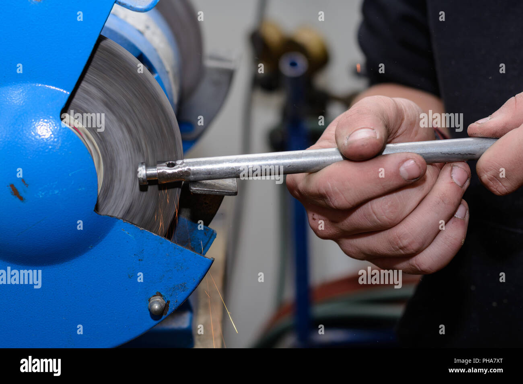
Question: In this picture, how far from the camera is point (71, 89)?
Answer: Approximately 30.3 cm.

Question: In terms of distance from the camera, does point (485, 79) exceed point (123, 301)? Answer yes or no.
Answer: Yes

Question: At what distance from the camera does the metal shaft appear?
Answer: The metal shaft sits about 31.1 cm away.

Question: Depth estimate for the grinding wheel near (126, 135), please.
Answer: Looks like 32.0 cm.

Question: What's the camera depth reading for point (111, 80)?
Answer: Estimated at 31.6 cm.

